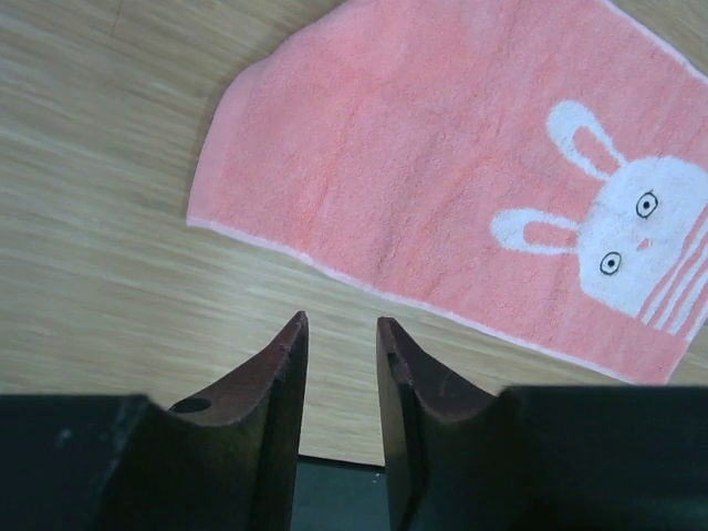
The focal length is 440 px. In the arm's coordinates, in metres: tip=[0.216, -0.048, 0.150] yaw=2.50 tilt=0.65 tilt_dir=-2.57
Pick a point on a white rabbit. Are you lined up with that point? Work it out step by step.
White rabbit: pixel (635, 231)
Going straight down, the gripper lands at: (291, 239)
Gap right in the picture ~ 0.273 m
Gap up in the picture ~ -0.006 m
Picture right, in the arm's axes = (cos(yaw), sin(yaw)) = (cos(2.50), sin(2.50)) = (-0.801, 0.598)
Picture up, in the arm's axes = (-sin(yaw), cos(yaw)) = (-0.598, -0.801)
Move = gap right * picture right + gap up * picture up = 0.273 * (-0.801, 0.598) + (-0.006) * (-0.598, -0.801) = (-0.215, 0.168) m
Goal = tip + move = (0.216, -0.048) + (-0.215, 0.168) = (0.001, 0.120) m
Distance to move = sqrt((-0.215)**2 + 0.168**2) = 0.273 m
Lined up (within 0.02 m)? 0.273 >= 0.02, so no
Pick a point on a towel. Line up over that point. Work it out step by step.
Towel: pixel (488, 163)
Going straight down, the gripper lands at: (291, 239)
Gap right in the picture ~ 0.133 m
Gap up in the picture ~ 0.047 m
Picture right, in the arm's axes = (cos(yaw), sin(yaw)) = (cos(2.50), sin(2.50)) = (-0.801, 0.598)
Picture up, in the arm's axes = (-sin(yaw), cos(yaw)) = (-0.598, -0.801)
Move = gap right * picture right + gap up * picture up = 0.133 * (-0.801, 0.598) + 0.047 * (-0.598, -0.801) = (-0.135, 0.042) m
Goal = tip + move = (0.216, -0.048) + (-0.135, 0.042) = (0.081, -0.006) m
Distance to move = sqrt((-0.135)**2 + 0.042**2) = 0.141 m
Already lined up (within 0.02 m)? 0.141 >= 0.02, so no
